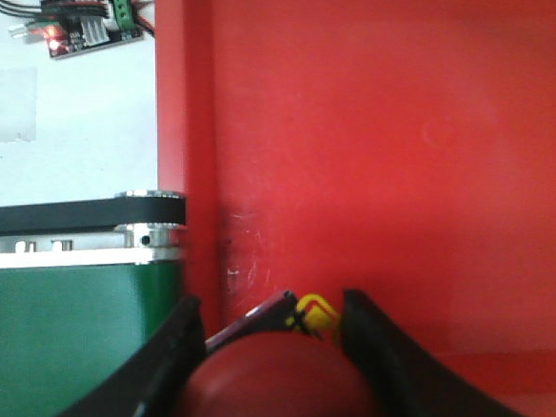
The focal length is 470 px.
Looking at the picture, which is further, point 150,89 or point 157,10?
point 150,89

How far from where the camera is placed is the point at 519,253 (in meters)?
0.235

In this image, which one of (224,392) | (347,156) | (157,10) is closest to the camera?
(224,392)

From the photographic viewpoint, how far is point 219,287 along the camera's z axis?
229 millimetres

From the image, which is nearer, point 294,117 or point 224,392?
point 224,392

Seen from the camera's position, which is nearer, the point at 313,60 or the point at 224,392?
the point at 224,392

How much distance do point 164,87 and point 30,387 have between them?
0.432ft

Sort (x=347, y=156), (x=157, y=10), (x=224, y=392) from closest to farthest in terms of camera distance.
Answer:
1. (x=224, y=392)
2. (x=157, y=10)
3. (x=347, y=156)

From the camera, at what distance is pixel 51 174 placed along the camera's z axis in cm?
24.2

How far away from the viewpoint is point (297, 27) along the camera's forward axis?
0.249m

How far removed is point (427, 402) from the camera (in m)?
0.069

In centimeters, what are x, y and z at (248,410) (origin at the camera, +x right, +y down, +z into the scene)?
(-0.5, 3.3, 7.8)

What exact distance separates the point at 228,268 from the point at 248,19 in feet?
0.432

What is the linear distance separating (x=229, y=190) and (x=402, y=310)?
10.3cm

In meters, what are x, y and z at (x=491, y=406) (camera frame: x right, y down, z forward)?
(0.031, 0.028, 0.069)

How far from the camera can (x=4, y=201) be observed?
0.239 meters

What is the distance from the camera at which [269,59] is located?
0.807 ft

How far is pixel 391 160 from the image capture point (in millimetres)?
241

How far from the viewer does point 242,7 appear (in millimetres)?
250

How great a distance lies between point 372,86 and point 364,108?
0.042ft

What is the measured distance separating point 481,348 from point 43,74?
0.859 ft

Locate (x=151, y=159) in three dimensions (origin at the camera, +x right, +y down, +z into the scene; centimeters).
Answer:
(-6.6, -2.6, 24.4)

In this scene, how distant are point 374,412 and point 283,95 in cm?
18.5
